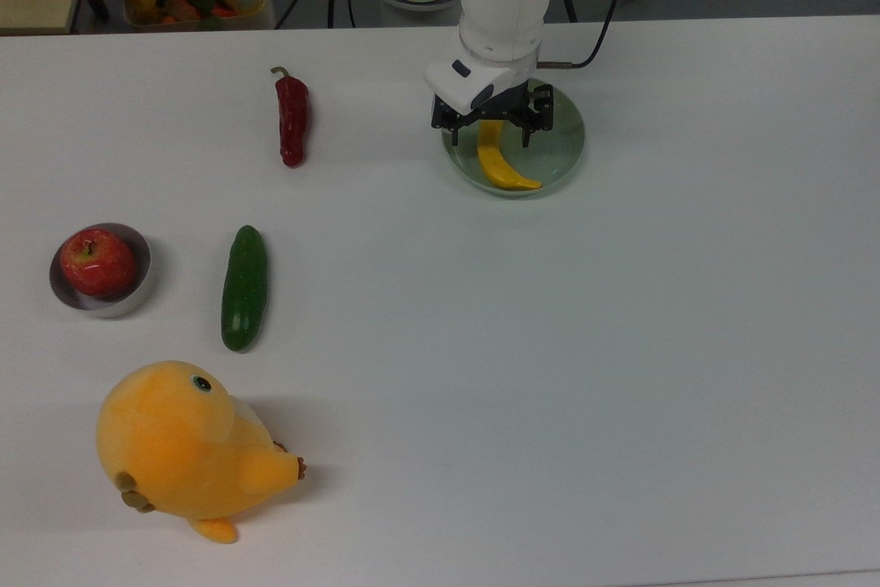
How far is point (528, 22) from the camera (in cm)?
69.3
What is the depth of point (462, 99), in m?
0.746
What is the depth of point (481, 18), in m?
0.690
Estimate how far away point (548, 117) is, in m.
0.888
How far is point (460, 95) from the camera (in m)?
0.746
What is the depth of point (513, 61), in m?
0.742
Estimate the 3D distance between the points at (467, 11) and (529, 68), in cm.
9.8
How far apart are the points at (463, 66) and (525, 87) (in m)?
0.098
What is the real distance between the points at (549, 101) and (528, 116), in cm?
5.9
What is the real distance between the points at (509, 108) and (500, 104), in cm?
1.5
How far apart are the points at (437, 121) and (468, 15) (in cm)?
19.6
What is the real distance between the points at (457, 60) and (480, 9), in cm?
7.9
